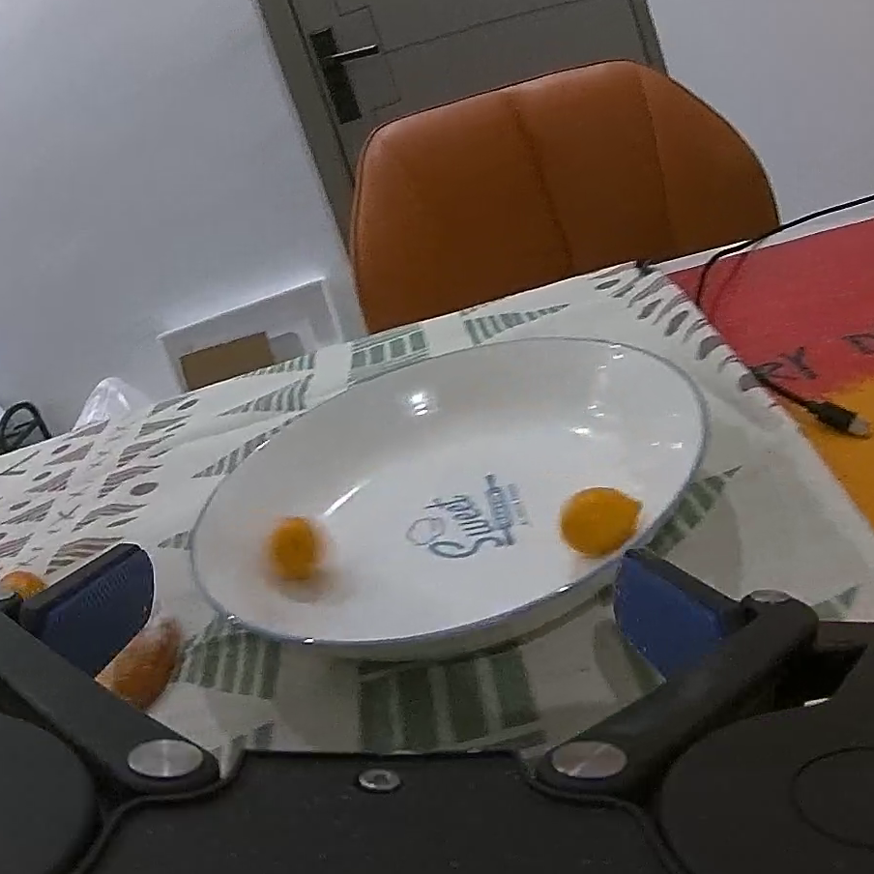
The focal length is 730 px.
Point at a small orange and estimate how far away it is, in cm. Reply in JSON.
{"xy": [597, 523], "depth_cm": 23.0}
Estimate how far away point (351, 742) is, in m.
0.206
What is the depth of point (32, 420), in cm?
189.8
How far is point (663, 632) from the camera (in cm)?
10.7
